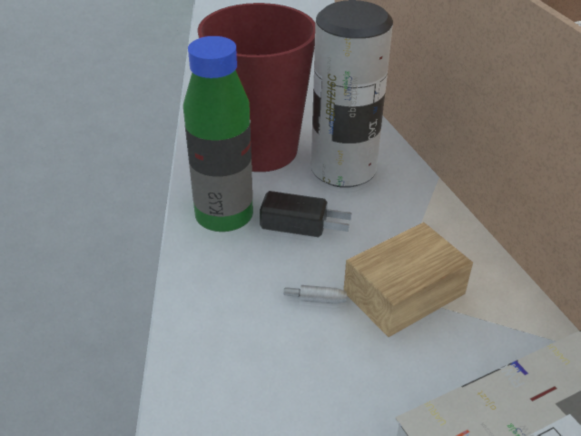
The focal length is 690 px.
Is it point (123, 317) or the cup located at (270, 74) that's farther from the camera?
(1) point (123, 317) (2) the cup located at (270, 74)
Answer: (1) point (123, 317)
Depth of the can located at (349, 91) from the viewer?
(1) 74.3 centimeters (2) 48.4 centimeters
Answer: (2) 48.4 centimeters
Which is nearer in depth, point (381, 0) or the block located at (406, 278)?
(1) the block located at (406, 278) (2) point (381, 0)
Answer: (1) the block located at (406, 278)
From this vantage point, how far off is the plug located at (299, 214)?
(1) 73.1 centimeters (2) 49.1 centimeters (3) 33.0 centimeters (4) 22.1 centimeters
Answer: (2) 49.1 centimeters
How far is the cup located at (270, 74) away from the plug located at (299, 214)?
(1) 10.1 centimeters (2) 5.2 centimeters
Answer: (1) 10.1 centimeters
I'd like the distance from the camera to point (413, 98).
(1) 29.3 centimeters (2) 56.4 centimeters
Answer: (2) 56.4 centimeters
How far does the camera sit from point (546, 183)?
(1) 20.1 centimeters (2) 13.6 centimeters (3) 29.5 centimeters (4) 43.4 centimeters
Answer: (4) 43.4 centimeters
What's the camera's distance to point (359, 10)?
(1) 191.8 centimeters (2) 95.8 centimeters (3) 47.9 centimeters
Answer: (3) 47.9 centimeters
